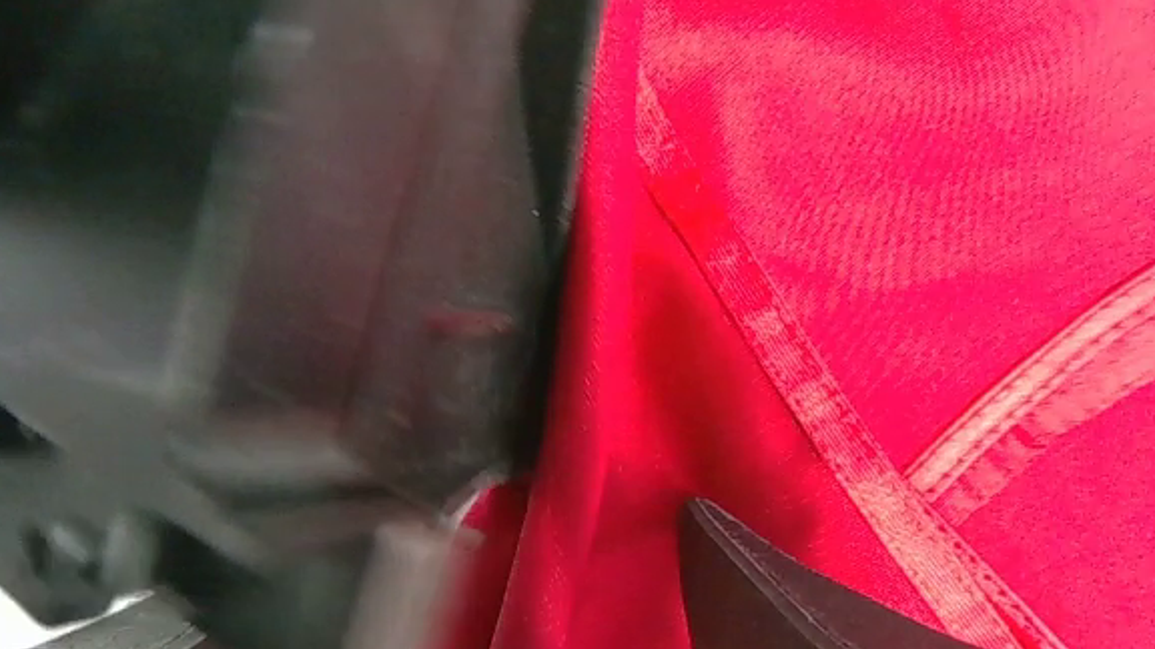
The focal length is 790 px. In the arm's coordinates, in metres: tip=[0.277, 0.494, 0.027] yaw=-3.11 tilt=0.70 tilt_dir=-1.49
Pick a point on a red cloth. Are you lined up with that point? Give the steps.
Red cloth: pixel (865, 307)
Where the gripper would land if it went straight down: (512, 518)
Error right in the picture ≈ 0.062 m
Error up in the picture ≈ 0.039 m
Picture right, in the arm's axes = (cos(yaw), sin(yaw)) = (cos(-3.11), sin(-3.11)) = (-1.000, -0.032)
Picture up, in the arm's axes = (-sin(yaw), cos(yaw)) = (0.032, -1.000)
Move = error right * picture right + error up * picture up = 0.062 * (-1.000, -0.032) + 0.039 * (0.032, -1.000) = (-0.061, -0.041) m
New position = tip + move = (0.277, 0.494) + (-0.061, -0.041) = (0.216, 0.453) m
Length of the move = sqrt((-0.061)^2 + (-0.041)^2) = 0.073 m
Lined up (within 0.02 m)? 0.073 >= 0.02, so no
